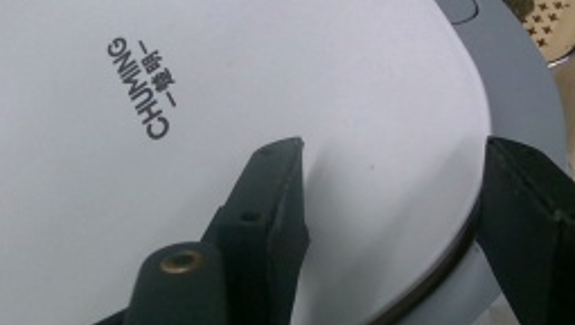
Question: How far does the spot at <542, 240> lie from the point of view of this shot in centimeters? A rough figure will do.
Answer: 7 cm

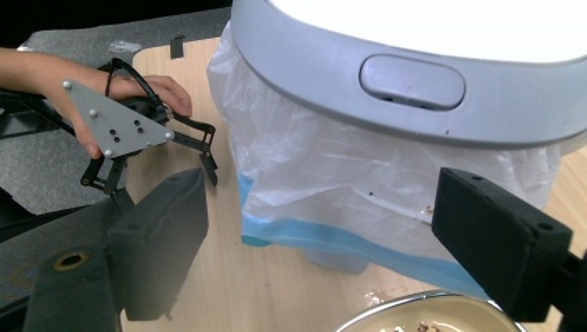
Question: How far does the bag located at <346, 172> lie from the point of view of this shot in centimeters? A rough figure will do.
Answer: 15 cm

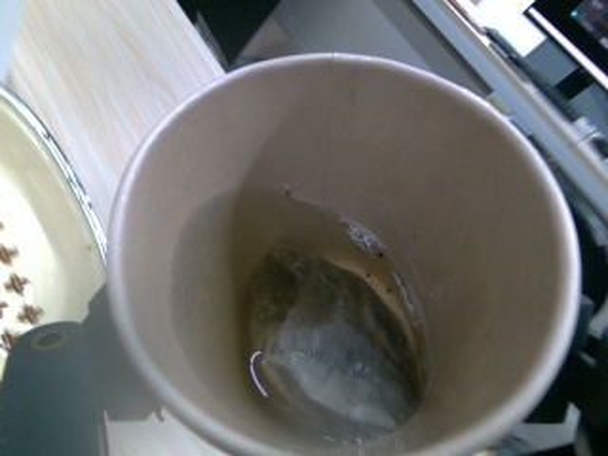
Question: How far does the spot at <474, 54> lie from the point of view of this shot in centimeters? A rough figure will do.
Answer: 134 cm

